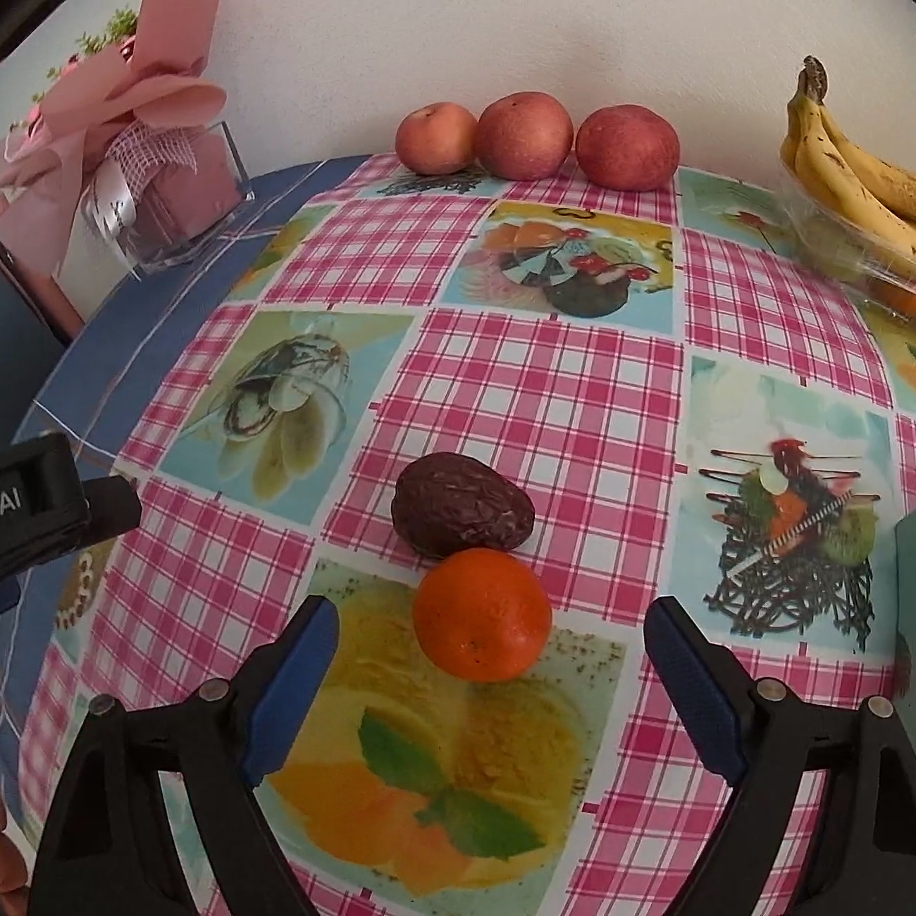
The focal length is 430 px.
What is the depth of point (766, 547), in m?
0.135
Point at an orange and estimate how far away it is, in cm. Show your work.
Location: (480, 609)
Edges: (420, 584), (543, 646)
Apparent size = √((543 − 420)² + (646 − 584)²) = 138 px
Real size ≈ 3.8 cm
Distance = focal length × real size / apparent size = 430 × 3.8 / 138 = 11.8 cm
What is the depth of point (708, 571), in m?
0.135
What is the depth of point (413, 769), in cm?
11.7
